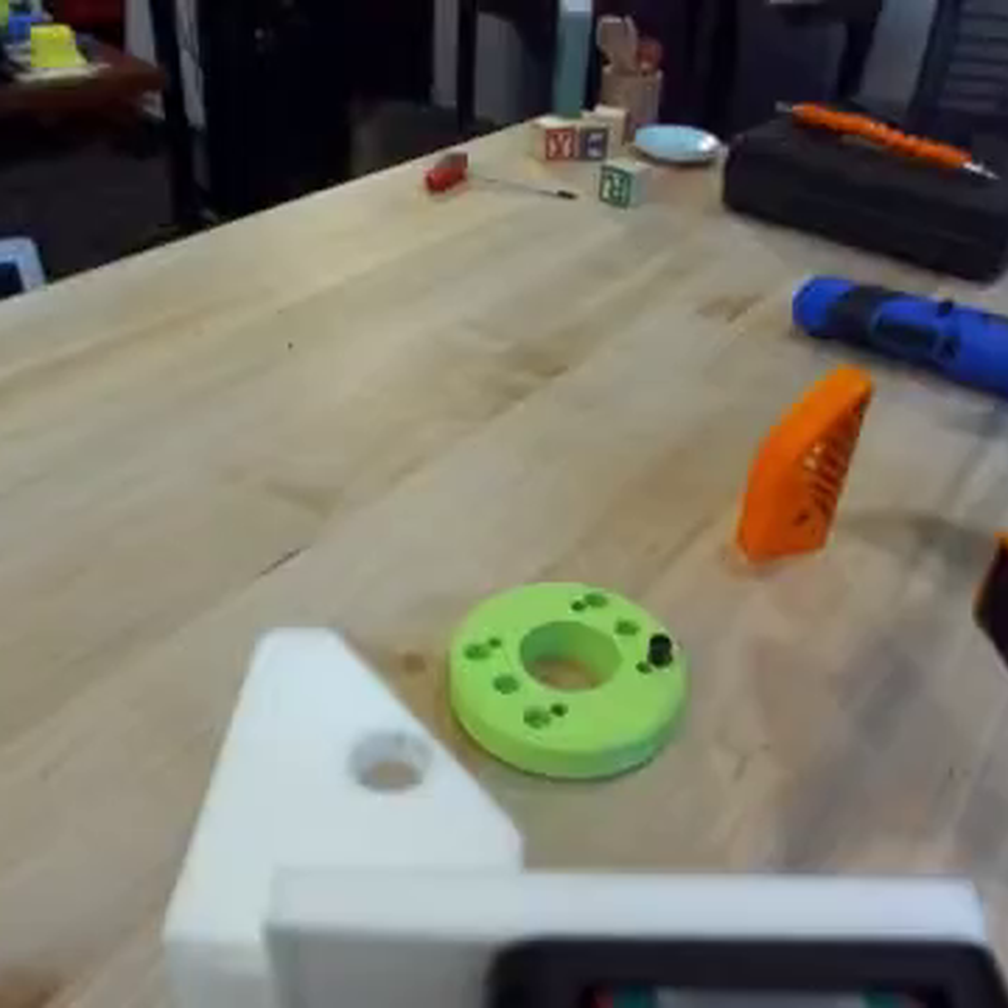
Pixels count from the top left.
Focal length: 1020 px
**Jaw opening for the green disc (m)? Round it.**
approx. 0.09 meters

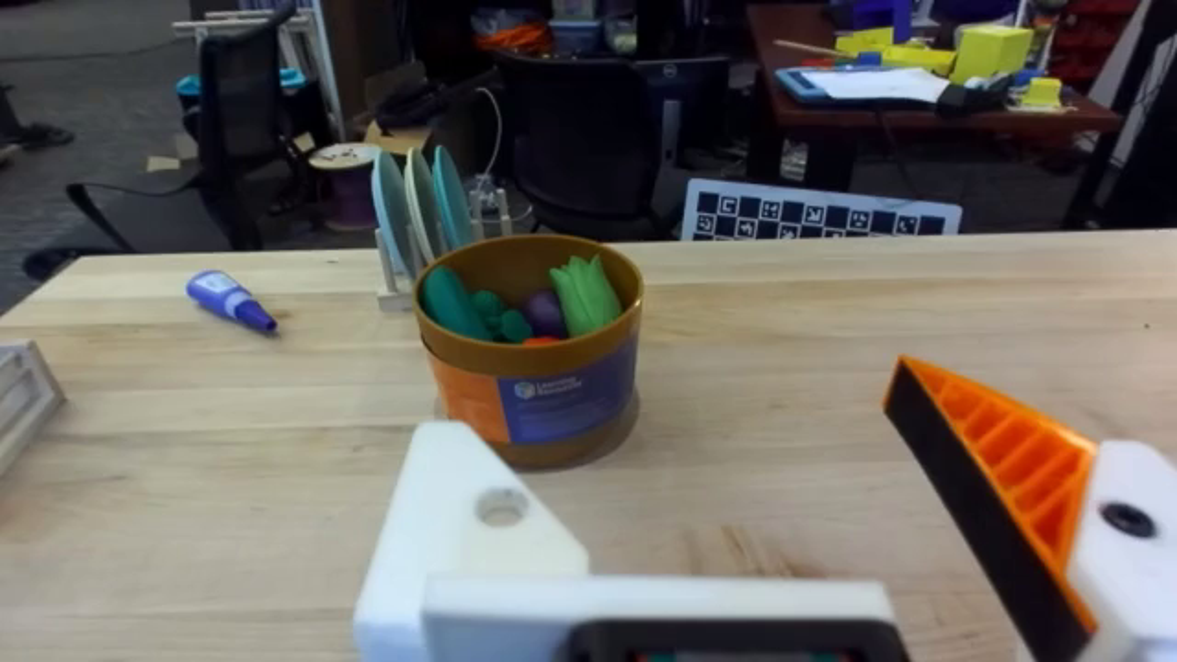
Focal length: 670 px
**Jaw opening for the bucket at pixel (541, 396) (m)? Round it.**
approx. 0.12 meters

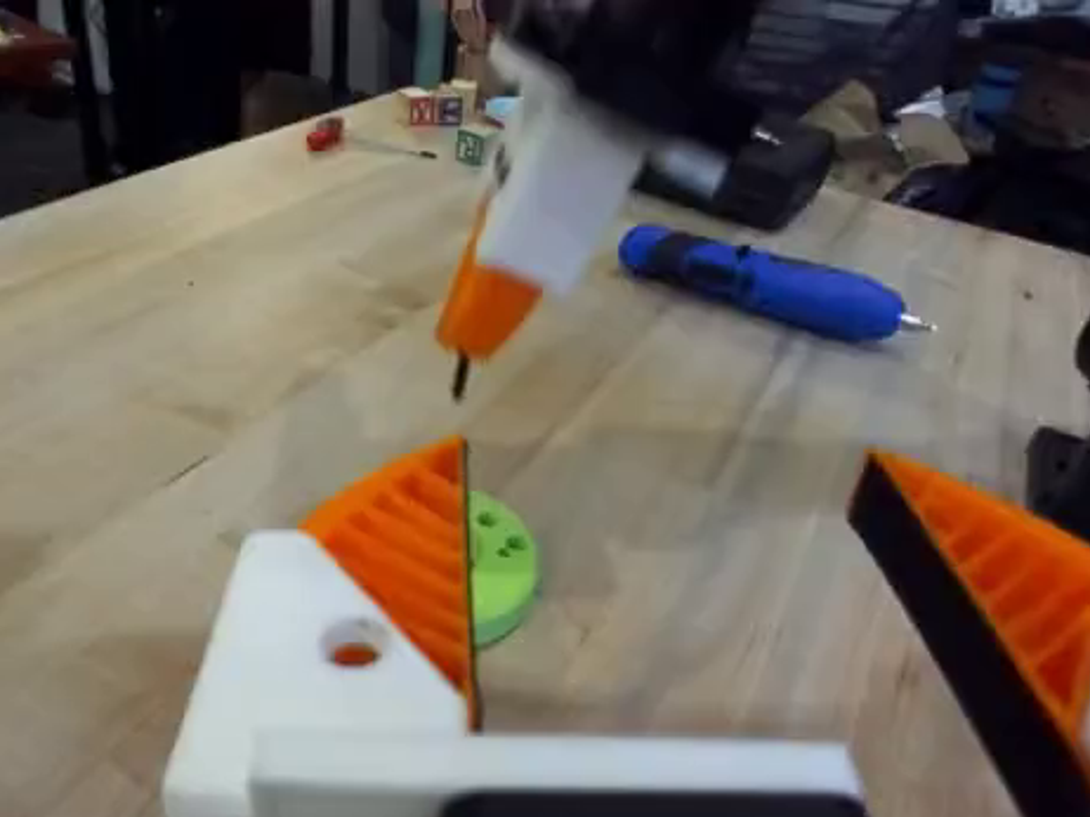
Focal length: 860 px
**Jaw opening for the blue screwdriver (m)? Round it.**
approx. 0.04 meters

